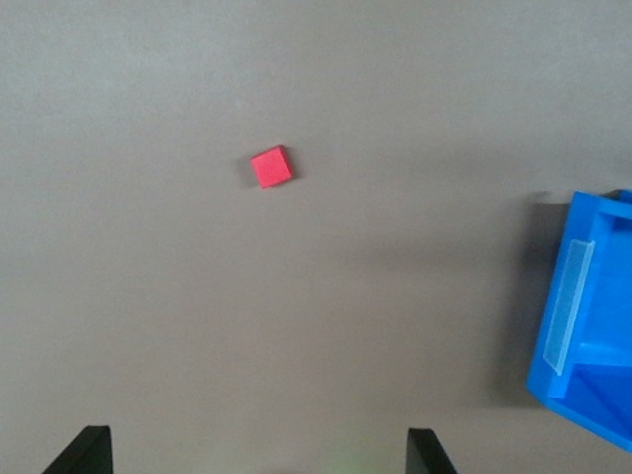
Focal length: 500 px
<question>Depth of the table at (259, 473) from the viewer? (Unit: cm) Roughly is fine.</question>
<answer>Approximately 68 centimeters</answer>
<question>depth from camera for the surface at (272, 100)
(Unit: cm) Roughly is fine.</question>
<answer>Approximately 56 centimeters</answer>
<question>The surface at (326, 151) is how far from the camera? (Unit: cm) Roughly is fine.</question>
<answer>Approximately 57 centimeters</answer>
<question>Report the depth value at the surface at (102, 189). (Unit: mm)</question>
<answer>Approximately 581 millimeters</answer>
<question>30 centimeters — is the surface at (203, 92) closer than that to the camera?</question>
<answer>No</answer>
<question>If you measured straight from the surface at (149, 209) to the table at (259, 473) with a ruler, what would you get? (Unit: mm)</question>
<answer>Approximately 394 millimeters</answer>
